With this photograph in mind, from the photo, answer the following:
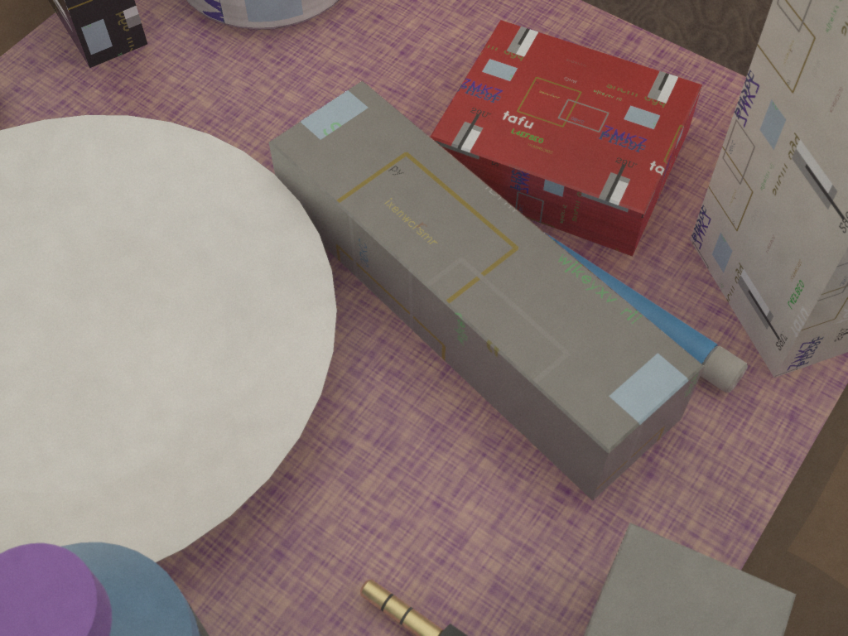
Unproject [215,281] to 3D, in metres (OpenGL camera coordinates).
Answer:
(-0.079, 0.014, -0.415)

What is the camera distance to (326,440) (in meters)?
0.386

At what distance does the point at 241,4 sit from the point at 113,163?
0.097 metres

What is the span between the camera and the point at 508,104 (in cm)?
42.9

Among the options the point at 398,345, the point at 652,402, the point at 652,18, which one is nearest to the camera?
the point at 652,402

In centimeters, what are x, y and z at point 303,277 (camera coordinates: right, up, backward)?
(-4.4, 1.5, -39.9)

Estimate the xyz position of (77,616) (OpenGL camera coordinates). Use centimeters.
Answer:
(-7.4, -6.4, -23.2)

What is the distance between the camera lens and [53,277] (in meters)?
0.418

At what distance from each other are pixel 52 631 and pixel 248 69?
0.999ft

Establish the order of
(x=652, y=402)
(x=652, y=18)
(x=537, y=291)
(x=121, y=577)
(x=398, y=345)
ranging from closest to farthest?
1. (x=121, y=577)
2. (x=652, y=402)
3. (x=537, y=291)
4. (x=398, y=345)
5. (x=652, y=18)

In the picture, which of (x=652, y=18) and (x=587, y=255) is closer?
(x=587, y=255)

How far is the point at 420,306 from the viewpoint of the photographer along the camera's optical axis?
388 mm

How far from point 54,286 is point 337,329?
0.361ft

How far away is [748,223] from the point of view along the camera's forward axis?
38.0 cm

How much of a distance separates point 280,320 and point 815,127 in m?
0.192

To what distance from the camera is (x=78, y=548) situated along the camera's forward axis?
0.272 meters

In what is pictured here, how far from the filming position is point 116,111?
0.467 metres

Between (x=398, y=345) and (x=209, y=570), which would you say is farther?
(x=398, y=345)

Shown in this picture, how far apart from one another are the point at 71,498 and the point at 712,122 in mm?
297

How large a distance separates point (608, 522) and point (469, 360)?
73 millimetres

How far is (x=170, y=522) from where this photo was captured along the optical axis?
351 millimetres

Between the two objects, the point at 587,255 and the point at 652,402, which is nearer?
the point at 652,402

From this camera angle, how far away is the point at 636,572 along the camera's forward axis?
12.18 inches
